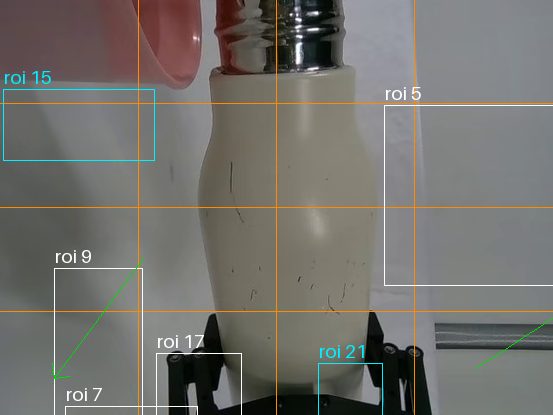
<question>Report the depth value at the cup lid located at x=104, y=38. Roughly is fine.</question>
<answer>Roughly 90mm.</answer>
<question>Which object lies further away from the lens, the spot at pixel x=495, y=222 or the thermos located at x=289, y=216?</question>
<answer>The spot at pixel x=495, y=222.</answer>
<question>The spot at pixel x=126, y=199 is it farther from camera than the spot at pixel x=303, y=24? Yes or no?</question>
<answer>Yes.</answer>
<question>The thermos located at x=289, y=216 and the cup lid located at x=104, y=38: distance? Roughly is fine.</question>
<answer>Roughly 72mm.</answer>
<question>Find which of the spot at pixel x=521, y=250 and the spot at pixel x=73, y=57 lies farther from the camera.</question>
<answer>The spot at pixel x=521, y=250.</answer>
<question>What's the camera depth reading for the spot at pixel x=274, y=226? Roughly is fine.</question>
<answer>Roughly 114mm.</answer>
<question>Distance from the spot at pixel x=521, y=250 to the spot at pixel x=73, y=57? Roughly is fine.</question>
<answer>Roughly 757mm.</answer>
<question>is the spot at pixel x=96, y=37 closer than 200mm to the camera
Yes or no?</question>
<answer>Yes.</answer>
